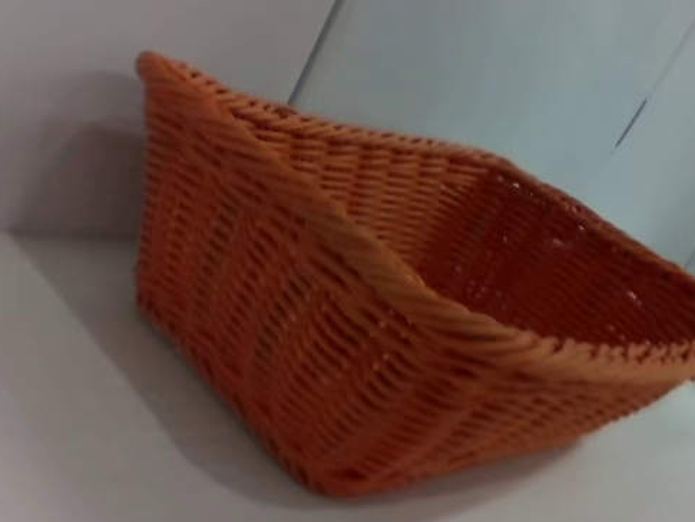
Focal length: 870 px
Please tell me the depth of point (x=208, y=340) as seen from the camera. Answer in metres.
It's 0.409 metres away.
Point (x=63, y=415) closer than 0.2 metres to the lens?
No.
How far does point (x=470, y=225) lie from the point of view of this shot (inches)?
Maybe 24.7 inches.
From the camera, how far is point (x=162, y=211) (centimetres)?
About 42.2 centimetres.
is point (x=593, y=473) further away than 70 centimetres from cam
No.
